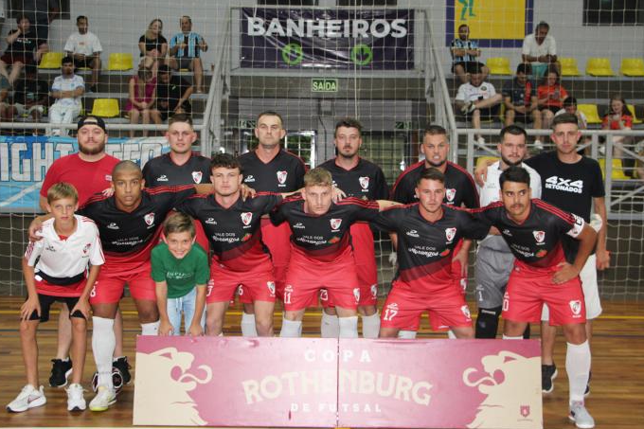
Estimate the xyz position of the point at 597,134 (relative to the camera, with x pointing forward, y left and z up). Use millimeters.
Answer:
(8987, -3592, 1039)

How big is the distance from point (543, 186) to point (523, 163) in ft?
0.84

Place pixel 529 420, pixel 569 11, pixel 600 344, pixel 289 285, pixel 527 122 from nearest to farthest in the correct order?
1. pixel 529 420
2. pixel 289 285
3. pixel 600 344
4. pixel 527 122
5. pixel 569 11

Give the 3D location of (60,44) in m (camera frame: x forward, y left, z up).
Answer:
(13.28, 5.06, 3.30)

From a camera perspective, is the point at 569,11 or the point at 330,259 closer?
the point at 330,259

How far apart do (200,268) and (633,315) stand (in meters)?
5.41

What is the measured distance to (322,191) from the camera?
4598 mm

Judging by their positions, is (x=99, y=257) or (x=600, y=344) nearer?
(x=99, y=257)

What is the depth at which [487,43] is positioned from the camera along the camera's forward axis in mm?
13024

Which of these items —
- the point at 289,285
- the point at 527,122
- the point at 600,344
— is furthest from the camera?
the point at 527,122

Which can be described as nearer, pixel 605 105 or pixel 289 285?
pixel 289 285

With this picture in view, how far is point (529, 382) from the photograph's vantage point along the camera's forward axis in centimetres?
411

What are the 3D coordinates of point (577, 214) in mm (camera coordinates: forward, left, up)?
(4845, -1797, 0)

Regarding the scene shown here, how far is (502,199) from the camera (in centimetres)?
456

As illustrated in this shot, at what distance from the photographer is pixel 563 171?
192 inches

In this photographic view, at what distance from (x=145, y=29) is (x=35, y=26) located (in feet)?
6.24

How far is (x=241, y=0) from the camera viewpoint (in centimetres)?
1314

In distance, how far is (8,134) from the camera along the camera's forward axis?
10.1 m

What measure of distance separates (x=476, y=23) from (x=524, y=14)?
92 centimetres

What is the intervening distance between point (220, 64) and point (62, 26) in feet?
16.4

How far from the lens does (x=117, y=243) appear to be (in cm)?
475

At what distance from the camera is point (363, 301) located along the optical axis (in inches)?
209

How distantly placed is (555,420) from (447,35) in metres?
9.93
